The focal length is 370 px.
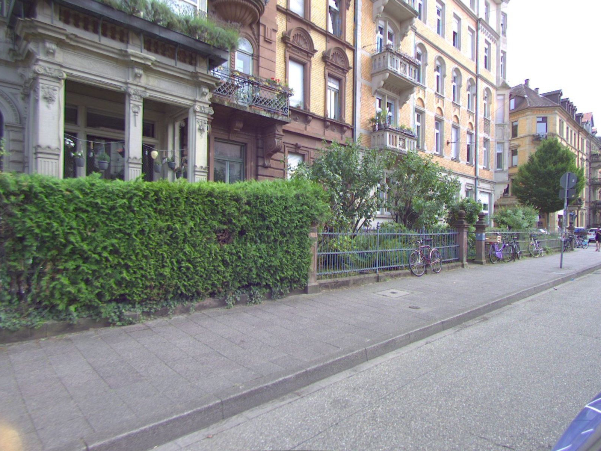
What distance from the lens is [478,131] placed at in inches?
1110

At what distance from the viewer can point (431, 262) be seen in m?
10.9

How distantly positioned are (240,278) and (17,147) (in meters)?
7.00

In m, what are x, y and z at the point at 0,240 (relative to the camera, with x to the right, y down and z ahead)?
(-3.45, 0.17, 4.26)

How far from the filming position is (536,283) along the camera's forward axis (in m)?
9.50

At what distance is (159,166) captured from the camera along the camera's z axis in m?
11.4

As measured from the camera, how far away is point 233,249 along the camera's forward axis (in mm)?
6200

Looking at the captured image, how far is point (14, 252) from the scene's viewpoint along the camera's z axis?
440 cm

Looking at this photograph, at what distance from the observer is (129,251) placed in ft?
16.6

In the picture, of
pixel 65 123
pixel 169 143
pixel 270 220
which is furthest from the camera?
pixel 169 143

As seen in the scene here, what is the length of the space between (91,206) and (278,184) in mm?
3560

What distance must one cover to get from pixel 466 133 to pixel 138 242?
87.3 ft

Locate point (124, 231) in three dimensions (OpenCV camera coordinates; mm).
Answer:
(-2399, 76, 5052)

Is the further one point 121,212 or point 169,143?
point 169,143

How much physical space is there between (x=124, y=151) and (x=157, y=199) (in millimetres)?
4558

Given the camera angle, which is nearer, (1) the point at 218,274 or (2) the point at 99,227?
(2) the point at 99,227

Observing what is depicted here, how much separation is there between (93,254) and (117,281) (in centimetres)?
48

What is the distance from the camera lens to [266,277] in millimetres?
6766

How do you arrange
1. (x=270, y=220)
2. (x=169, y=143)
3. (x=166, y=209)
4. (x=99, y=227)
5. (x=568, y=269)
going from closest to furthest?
(x=99, y=227) → (x=166, y=209) → (x=270, y=220) → (x=169, y=143) → (x=568, y=269)

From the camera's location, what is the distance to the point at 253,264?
6467mm

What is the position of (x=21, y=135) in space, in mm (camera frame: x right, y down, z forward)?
(-6857, -2114, 9075)

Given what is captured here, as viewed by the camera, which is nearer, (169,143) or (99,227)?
(99,227)

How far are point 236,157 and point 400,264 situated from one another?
7060 mm
